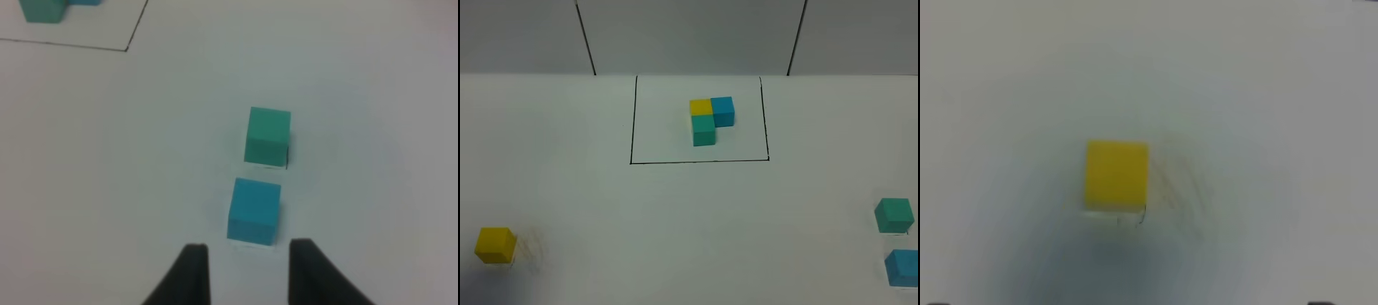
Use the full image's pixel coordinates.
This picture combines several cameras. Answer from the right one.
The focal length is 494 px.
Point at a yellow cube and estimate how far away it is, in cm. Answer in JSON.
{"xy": [1116, 174], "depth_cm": 31.9}
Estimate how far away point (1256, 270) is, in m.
0.349
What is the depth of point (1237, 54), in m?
0.379
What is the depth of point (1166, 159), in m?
0.360
